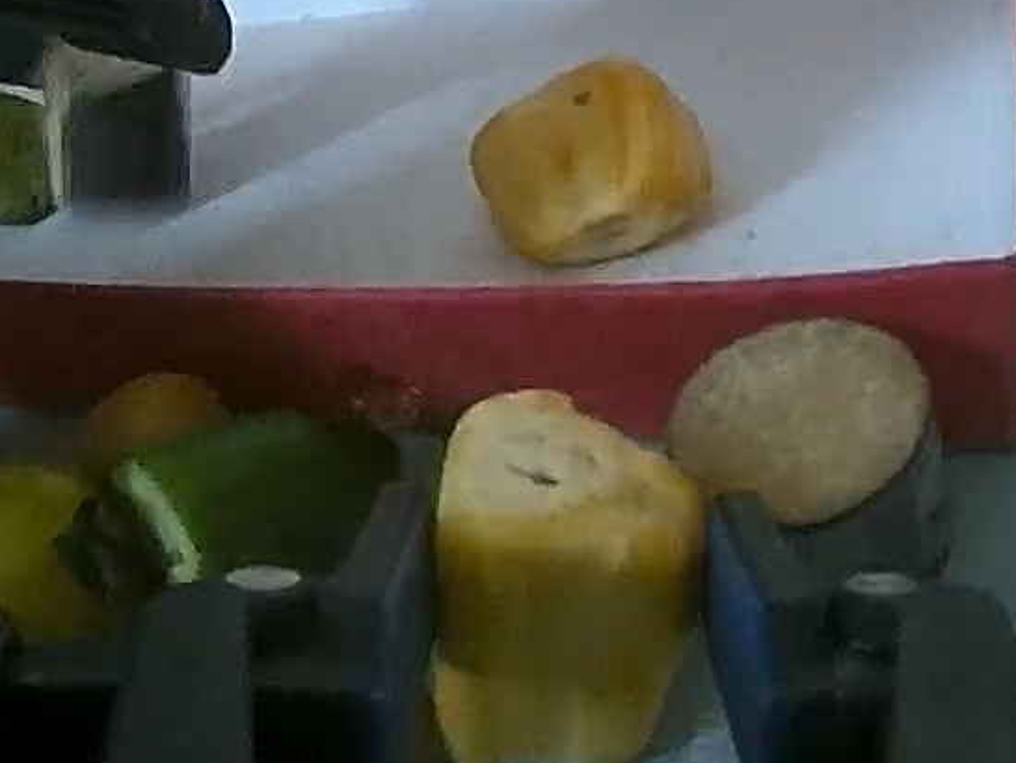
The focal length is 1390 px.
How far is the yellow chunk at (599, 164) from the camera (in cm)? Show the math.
Actual size ≈ 4.6 cm
Endpoints: (488, 215), (697, 120)
Apparent size = √((697 − 488)² + (215 − 120)²) = 230 px
Distance from the camera = focal length × actual size / apparent size = 1390 × 4.6 / 230 = 27.8 cm
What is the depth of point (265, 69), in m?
0.386
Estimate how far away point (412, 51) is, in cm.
37.7
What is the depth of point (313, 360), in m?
0.232
